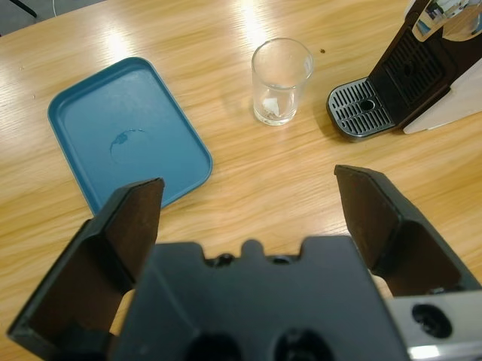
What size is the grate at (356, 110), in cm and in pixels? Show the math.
Physical span ≈ 8.2 cm
Opposite edges: (342, 85), (371, 134)
Apparent span = √((371 - 342)² + (134 - 85)²) = 57 px
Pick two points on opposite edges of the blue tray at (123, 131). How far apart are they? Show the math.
Physical span ≈ 17.3 cm
Opposite edges: (72, 170), (182, 112)
Apparent span = √((182 - 72)² + (170 - 112)²) = 124 px
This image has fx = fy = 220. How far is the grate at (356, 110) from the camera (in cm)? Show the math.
Depth = focal length × physical span / apparent span = 220 × 8.2 / 57 = 31.6 cm
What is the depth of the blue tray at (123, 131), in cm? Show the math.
Depth = focal length × physical span / apparent span = 220 × 17.3 / 124 = 30.7 cm
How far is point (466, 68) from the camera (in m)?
0.199
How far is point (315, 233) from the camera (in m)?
0.295
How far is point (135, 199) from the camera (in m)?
0.092
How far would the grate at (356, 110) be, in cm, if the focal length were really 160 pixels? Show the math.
Depth = focal length × physical span / apparent span = 160 × 8.2 / 57 = 23.0 cm
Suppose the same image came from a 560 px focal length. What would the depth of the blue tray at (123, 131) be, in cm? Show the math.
Depth = focal length × physical span / apparent span = 560 × 17.3 / 124 = 78.1 cm
